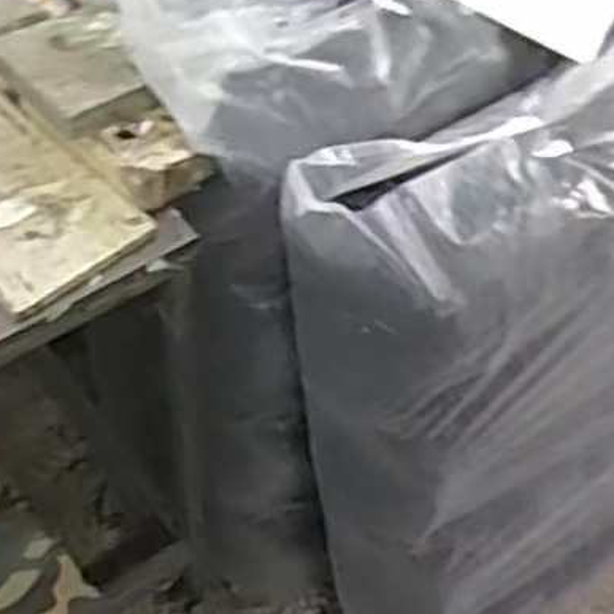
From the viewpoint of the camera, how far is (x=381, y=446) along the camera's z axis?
1174 millimetres

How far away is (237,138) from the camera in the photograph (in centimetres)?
112.7

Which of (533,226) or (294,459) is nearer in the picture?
(533,226)

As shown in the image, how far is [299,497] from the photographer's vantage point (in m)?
1.419

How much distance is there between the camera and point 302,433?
1346mm

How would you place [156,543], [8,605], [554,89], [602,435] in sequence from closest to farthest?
[8,605] < [554,89] < [602,435] < [156,543]

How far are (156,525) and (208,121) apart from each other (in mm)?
716

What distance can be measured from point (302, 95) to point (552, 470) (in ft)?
1.702

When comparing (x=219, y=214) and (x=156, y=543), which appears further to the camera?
(x=156, y=543)

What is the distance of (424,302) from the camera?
1.006 meters

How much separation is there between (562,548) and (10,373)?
33.95 inches

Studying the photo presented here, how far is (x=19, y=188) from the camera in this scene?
1.116 m

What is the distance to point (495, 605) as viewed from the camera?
1.377m

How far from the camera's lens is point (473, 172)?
1.033 m

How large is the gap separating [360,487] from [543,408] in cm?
21.1

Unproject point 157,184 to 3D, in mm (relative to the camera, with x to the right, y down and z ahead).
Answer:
(-143, -117, 1114)

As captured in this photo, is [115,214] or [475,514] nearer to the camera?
[115,214]

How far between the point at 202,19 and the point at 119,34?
0.087 meters

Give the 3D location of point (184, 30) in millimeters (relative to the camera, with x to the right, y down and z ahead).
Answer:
(-121, -274, 1146)

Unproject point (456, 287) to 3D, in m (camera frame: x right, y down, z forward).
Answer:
(0.128, -0.017, 1.002)

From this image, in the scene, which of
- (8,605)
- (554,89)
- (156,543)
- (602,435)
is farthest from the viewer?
(156,543)

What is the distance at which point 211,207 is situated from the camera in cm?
115.8

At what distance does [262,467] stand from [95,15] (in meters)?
0.555
